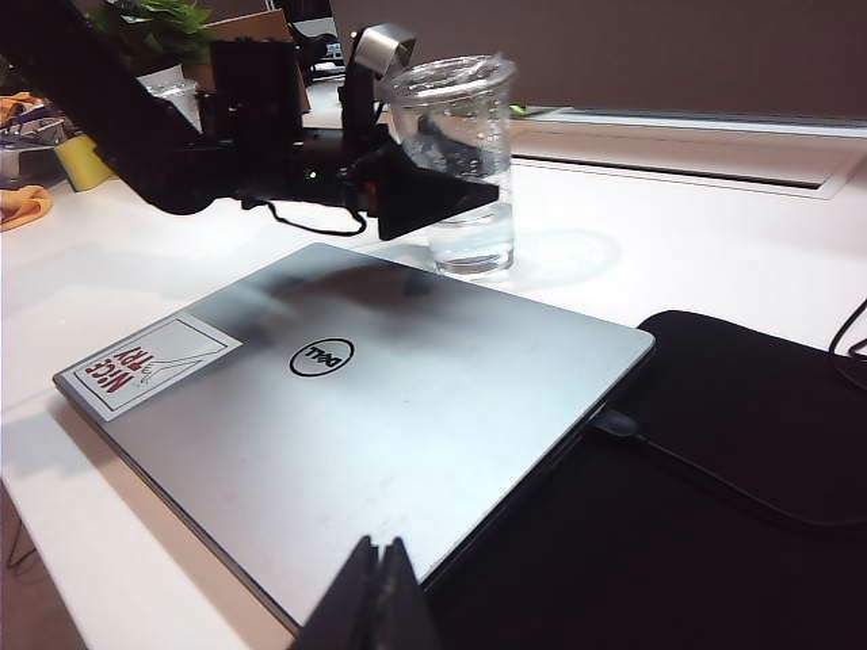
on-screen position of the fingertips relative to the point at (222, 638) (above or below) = above
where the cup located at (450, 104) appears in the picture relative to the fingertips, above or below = above
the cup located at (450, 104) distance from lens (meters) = 0.382
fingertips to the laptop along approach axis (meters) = 0.204
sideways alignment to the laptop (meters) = left 0.048
